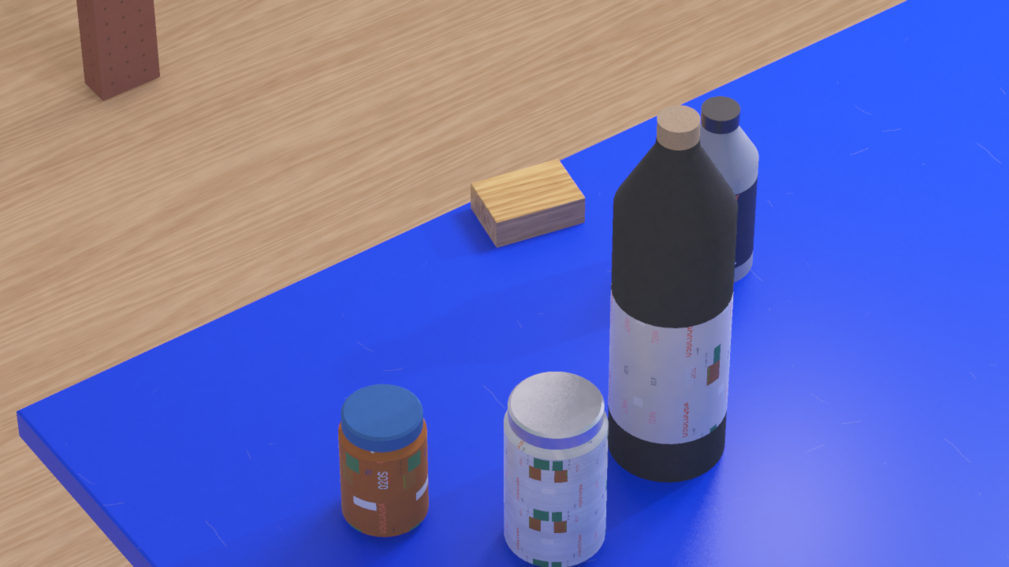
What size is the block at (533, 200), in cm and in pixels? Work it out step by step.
Real span ≈ 8.4 cm
Edges: (476, 217), (578, 188)
Span in the image = √((578 - 476)² + (217 - 188)²) = 106 px
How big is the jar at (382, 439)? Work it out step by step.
Real span ≈ 11.3 cm
Edges: (381, 384), (385, 536)
Span in the image = √((385 - 381)² + (536 - 384)²) = 152 px
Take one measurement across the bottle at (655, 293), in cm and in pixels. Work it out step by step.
Real span ≈ 8.6 cm
Edges: (611, 292), (732, 295)
Span in the image = √((732 - 611)² + (295 - 292)²) = 121 px
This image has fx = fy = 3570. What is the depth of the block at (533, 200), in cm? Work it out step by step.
Depth = focal length × real span / span in the image = 3570 × 8.4 / 106 = 282.9 cm
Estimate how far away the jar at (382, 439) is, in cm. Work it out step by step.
Depth = focal length × real span / span in the image = 3570 × 11.3 / 152 = 265.4 cm
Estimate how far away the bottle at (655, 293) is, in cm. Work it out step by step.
Depth = focal length × real span / span in the image = 3570 × 8.6 / 121 = 253.7 cm
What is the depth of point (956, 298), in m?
2.784
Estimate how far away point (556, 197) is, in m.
2.834
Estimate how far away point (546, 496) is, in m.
2.514
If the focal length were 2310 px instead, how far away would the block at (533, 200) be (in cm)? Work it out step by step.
Depth = focal length × real span / span in the image = 2310 × 8.4 / 106 = 183.1 cm
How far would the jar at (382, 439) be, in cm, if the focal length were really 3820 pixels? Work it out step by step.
Depth = focal length × real span / span in the image = 3820 × 11.3 / 152 = 284.0 cm
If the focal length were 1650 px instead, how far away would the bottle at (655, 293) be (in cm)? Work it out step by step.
Depth = focal length × real span / span in the image = 1650 × 8.6 / 121 = 117.3 cm
